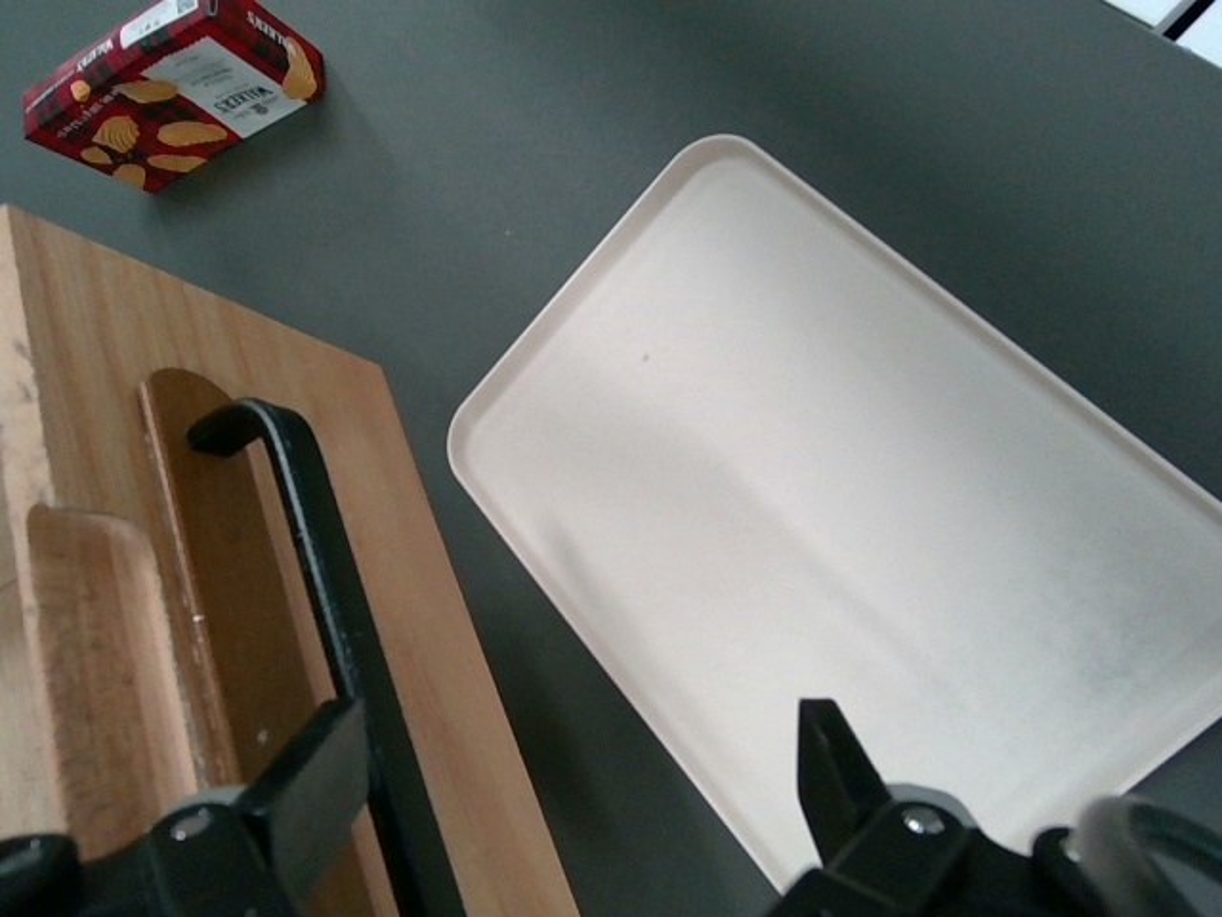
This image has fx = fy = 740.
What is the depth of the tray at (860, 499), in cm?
37.8
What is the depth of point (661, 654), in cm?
40.7
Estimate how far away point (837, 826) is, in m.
0.11
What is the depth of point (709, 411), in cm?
41.5
